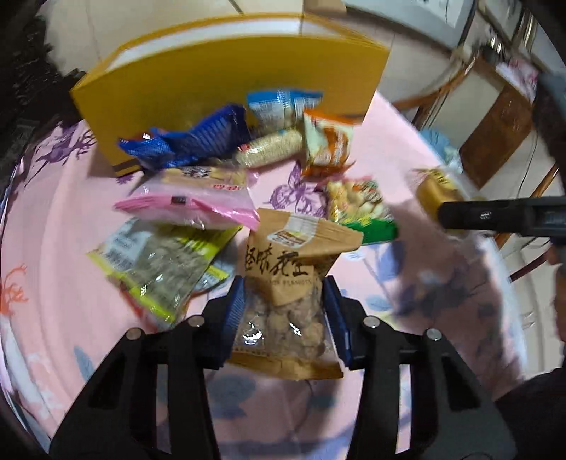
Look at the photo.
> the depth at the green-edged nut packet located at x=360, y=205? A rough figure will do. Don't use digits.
One hundred seventy-eight millimetres.
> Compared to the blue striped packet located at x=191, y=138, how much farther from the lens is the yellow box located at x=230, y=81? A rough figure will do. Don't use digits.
Twenty-one millimetres.
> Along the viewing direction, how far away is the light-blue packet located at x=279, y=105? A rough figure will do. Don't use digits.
One hundred seventy-two millimetres.
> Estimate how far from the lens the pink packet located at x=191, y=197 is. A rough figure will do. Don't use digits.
One hundred five millimetres.
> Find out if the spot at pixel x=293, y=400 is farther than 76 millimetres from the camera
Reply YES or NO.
YES.
